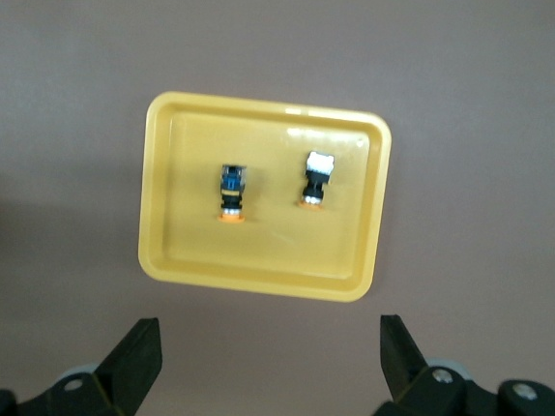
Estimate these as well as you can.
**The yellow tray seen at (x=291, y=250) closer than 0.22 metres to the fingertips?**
Nope.

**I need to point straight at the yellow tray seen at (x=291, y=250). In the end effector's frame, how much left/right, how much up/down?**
Right 0.009 metres, then down 0.077 metres.

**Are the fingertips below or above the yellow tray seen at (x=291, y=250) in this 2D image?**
Below.

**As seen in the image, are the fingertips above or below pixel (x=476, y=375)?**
Above.

